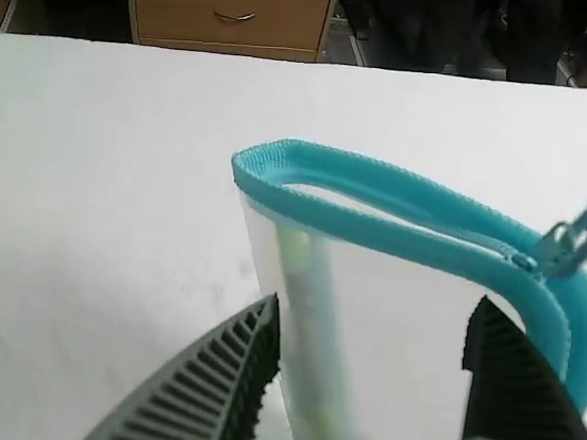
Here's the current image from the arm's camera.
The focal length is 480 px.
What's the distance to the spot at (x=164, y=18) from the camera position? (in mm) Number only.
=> 1176
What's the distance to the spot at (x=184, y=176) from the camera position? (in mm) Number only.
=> 364
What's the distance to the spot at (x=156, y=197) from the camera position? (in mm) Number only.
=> 351
